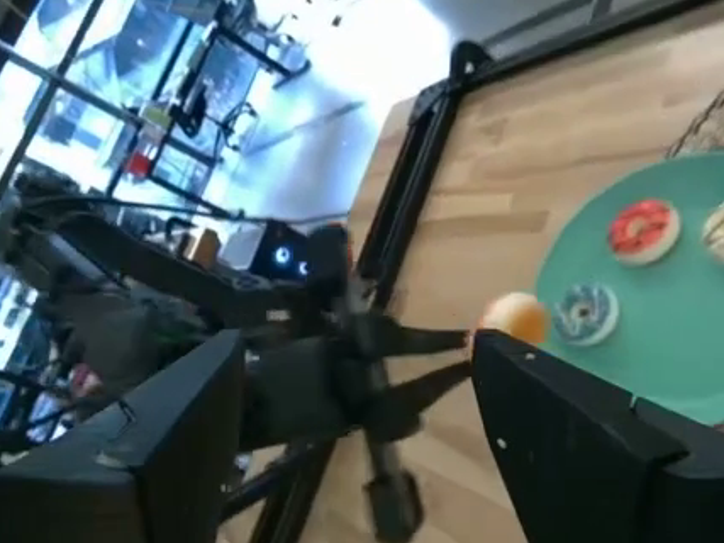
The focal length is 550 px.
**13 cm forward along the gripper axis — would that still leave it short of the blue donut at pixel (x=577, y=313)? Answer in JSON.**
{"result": true}

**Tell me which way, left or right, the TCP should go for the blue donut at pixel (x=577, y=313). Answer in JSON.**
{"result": "right"}

